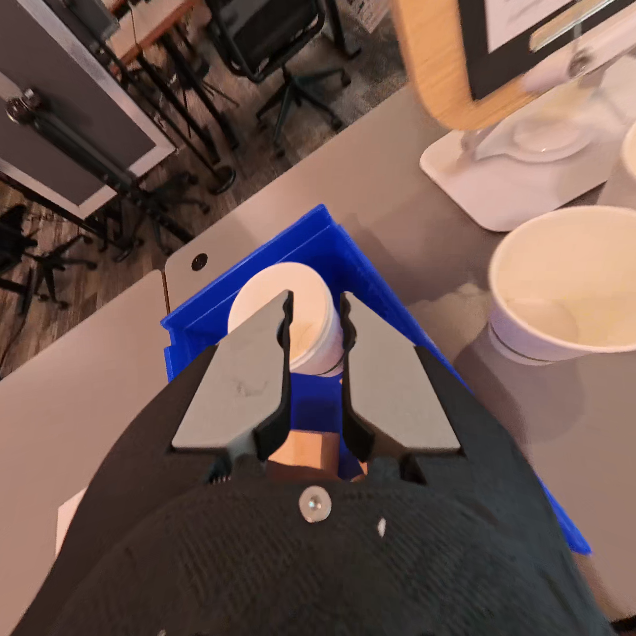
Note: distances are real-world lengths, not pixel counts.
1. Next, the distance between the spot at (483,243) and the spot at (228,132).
231.4 centimeters
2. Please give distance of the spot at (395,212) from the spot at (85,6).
182.2 centimeters
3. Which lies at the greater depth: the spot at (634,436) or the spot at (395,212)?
The spot at (395,212)
